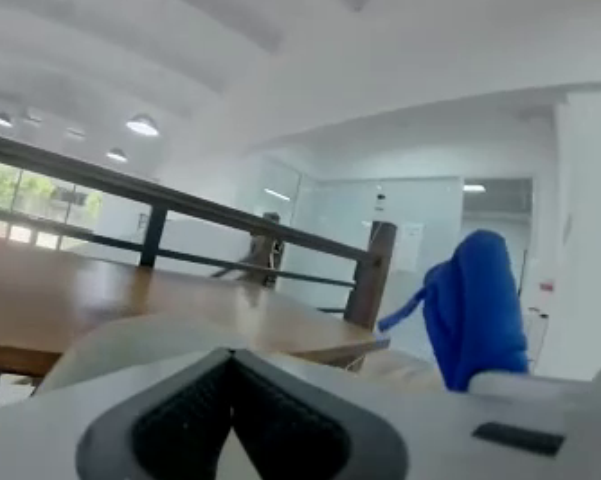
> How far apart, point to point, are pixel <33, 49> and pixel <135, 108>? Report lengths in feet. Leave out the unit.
7.8
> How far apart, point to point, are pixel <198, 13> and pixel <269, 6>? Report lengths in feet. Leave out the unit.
3.0
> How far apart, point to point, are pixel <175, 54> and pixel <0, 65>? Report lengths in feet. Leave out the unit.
12.6
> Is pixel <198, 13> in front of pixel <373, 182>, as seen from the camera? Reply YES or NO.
YES
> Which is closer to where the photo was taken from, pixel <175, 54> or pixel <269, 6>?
pixel <269, 6>
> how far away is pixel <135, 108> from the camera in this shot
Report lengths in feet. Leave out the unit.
15.0
